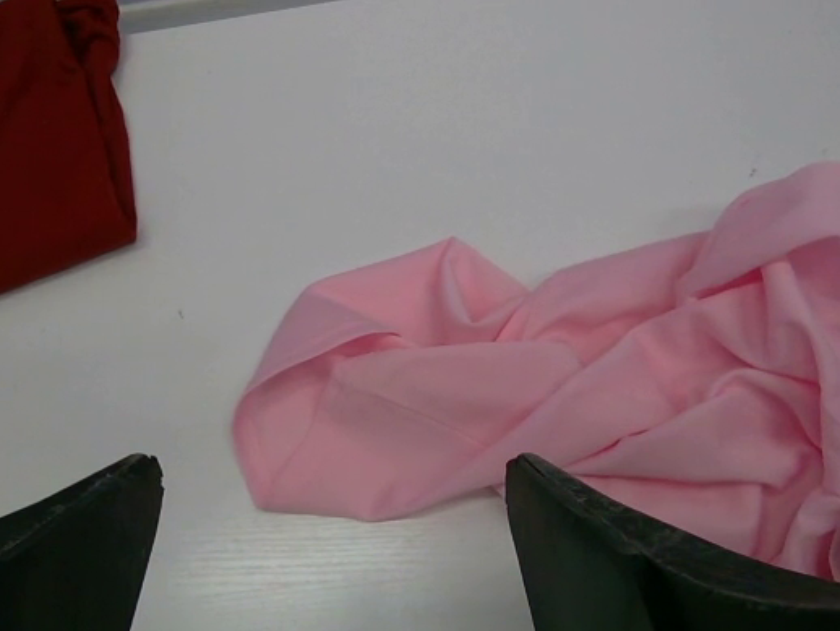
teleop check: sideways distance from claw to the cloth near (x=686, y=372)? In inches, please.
About 7.0 inches to the right.
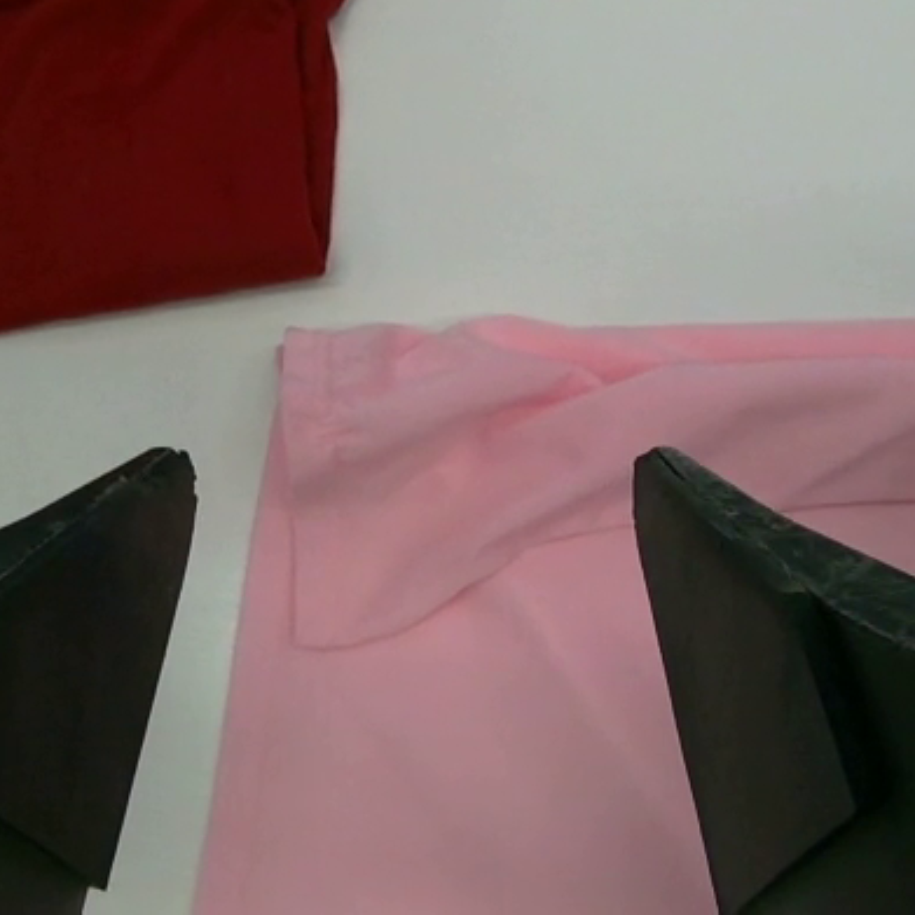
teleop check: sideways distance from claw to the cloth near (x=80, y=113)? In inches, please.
About 6.6 inches to the left.
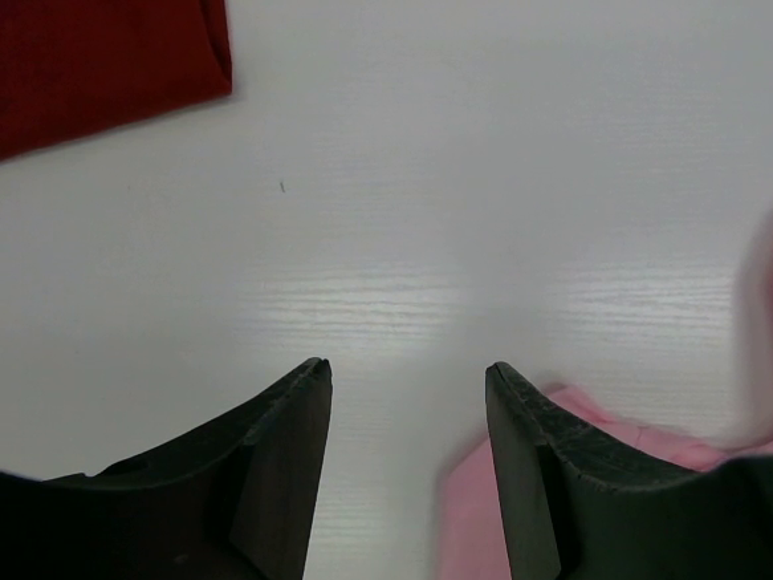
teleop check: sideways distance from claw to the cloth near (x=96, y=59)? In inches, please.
About 7.1 inches to the left.
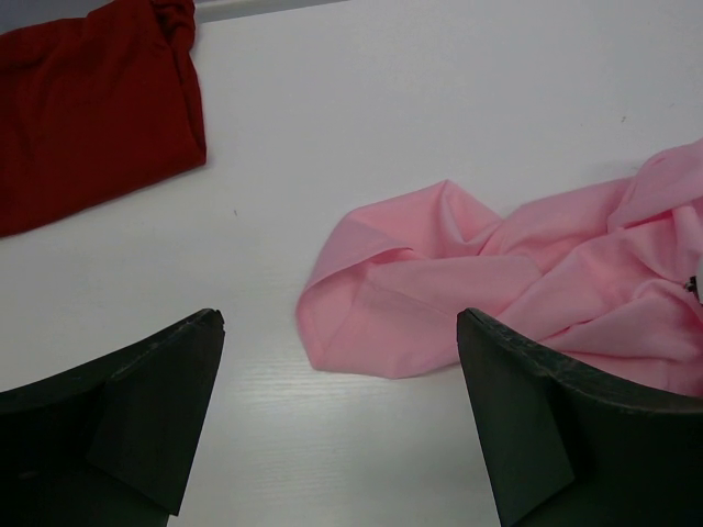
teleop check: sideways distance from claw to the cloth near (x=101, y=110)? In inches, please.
About 9.7 inches to the left.
